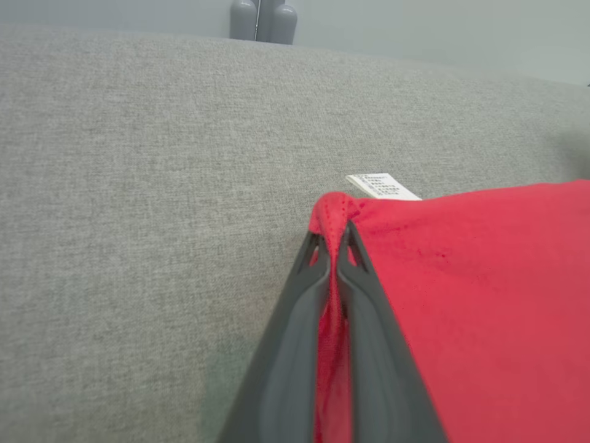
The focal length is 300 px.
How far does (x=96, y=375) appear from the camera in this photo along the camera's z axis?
11.5 centimetres

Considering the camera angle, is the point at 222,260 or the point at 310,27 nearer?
the point at 222,260

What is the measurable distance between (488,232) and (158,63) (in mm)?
228

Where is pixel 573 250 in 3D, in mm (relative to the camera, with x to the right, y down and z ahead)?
(181, 19, 176)

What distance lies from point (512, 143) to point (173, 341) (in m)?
0.281

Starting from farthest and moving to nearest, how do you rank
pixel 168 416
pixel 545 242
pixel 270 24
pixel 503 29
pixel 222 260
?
pixel 503 29
pixel 270 24
pixel 545 242
pixel 222 260
pixel 168 416

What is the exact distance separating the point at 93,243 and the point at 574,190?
0.999 ft

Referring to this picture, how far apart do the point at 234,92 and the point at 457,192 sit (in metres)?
0.160

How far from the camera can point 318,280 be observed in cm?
7.9

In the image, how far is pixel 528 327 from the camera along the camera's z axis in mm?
146

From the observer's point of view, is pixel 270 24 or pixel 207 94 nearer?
pixel 207 94

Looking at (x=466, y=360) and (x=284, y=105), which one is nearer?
(x=466, y=360)

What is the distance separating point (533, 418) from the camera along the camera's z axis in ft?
0.407

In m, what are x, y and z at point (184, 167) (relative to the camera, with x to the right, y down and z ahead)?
(-0.056, -0.028, 0.158)

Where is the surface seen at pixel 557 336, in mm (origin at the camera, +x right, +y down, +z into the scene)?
(139, 62, 146)

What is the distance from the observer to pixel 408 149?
20.0cm

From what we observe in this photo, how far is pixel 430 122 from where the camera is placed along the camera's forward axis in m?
0.222

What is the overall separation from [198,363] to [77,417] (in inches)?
1.65

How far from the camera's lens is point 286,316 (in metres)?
0.069

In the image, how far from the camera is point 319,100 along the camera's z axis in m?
0.206

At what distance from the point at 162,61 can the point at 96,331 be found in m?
0.161

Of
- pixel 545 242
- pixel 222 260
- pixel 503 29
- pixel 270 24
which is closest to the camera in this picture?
pixel 222 260

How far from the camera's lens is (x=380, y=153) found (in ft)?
0.632
